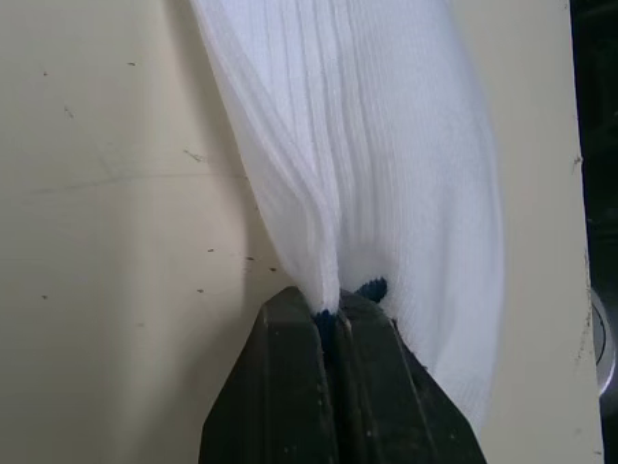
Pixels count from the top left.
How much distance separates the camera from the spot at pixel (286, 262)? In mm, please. 96 millimetres
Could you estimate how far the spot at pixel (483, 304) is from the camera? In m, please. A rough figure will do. 0.10 metres
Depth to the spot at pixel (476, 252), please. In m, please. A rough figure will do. 0.10 metres
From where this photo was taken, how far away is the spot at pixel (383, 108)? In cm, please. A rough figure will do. 10 centimetres
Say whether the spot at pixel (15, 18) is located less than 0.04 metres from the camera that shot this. no
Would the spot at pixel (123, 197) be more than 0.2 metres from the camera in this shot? no
